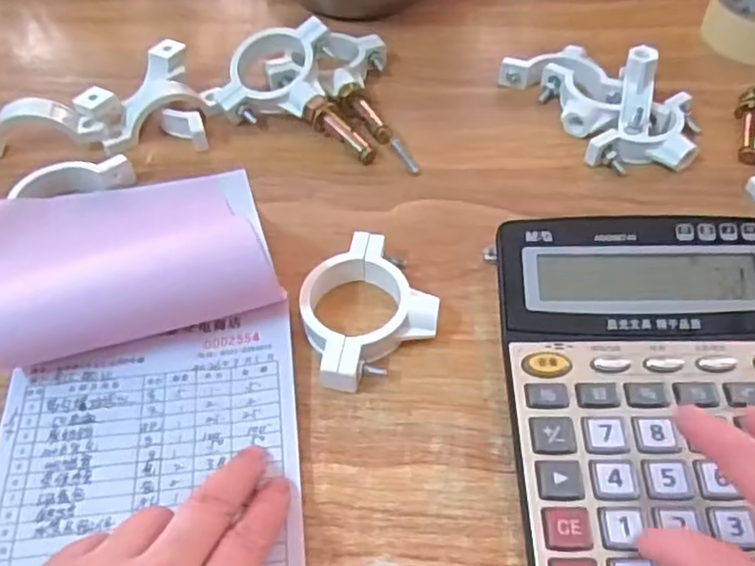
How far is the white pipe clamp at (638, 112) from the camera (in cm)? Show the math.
Opposite edges: (640, 45), (640, 164)
True size ≈ 7.5 cm
Size in the image = 164 − 45 = 119 px
Focal length ≈ 660 px
Distance = focal length × true size / size in the image = 660 × 7.5 / 119 = 41.6 cm
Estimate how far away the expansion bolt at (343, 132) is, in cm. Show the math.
Opposite edges: (306, 105), (375, 155)
True size ≈ 5.5 cm
Size in the image = √((375 − 306)² + (155 − 105)²) = 85 px
Distance = focal length × true size / size in the image = 660 × 5.5 / 85 = 42.7 cm
